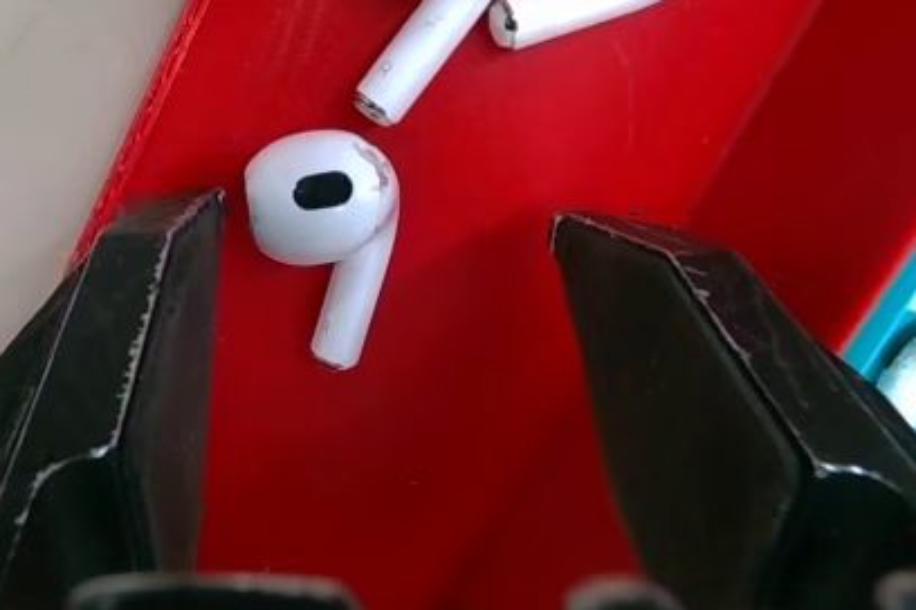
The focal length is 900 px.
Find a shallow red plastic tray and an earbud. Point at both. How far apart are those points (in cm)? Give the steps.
Shallow red plastic tray: pixel (793, 111), depth ≈ 10.6 cm
Earbud: pixel (324, 191), depth ≈ 9.1 cm
Gap in the image plane ≈ 5.7 cm
Depth gap = 10.6 − 9.1 = 1.5 cm
Straight-line distance = √(gap in the image plane² + depth gap²) = √(5.7² + 1.5²) = 5.9 cm
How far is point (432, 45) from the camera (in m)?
0.095
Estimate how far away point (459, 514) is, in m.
0.115
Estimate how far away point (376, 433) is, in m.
0.112
